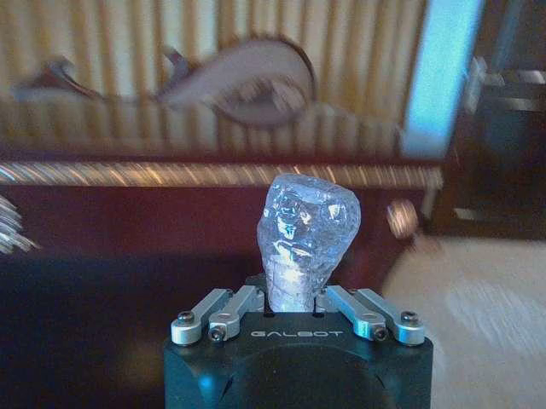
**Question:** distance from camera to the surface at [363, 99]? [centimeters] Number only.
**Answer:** 261

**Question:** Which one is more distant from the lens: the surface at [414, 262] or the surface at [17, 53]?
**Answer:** surface at [17, 53]

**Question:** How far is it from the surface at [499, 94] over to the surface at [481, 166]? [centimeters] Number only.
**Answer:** 39

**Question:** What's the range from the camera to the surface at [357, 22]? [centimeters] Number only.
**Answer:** 241

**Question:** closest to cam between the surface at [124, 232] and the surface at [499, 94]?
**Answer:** surface at [124, 232]

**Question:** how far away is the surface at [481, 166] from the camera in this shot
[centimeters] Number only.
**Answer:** 188

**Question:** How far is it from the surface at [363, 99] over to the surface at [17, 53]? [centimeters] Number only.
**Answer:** 240

